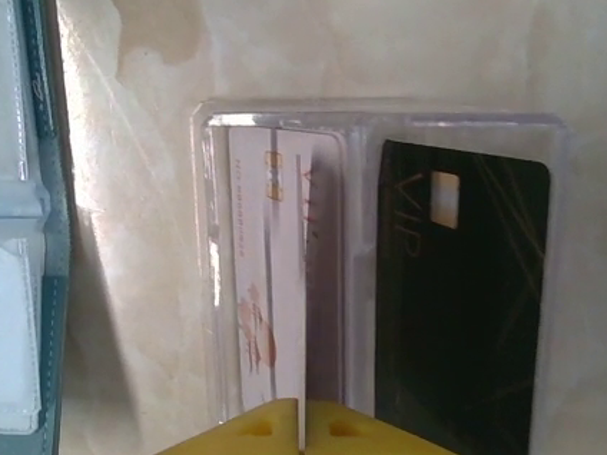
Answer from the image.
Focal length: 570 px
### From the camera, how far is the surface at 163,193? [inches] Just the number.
6.6

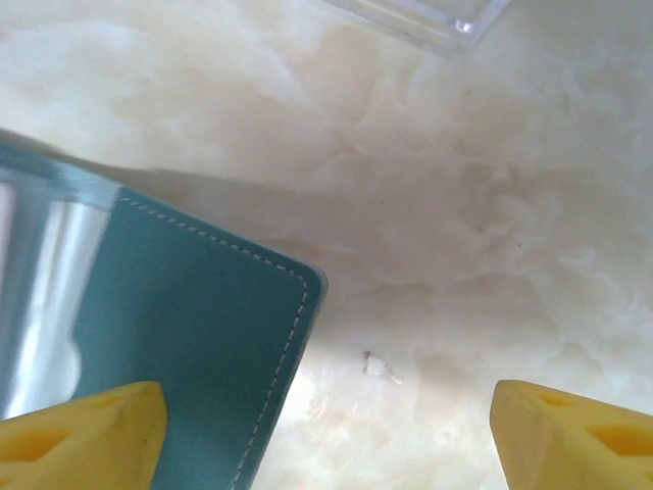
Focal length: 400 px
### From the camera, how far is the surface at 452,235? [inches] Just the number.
4.8

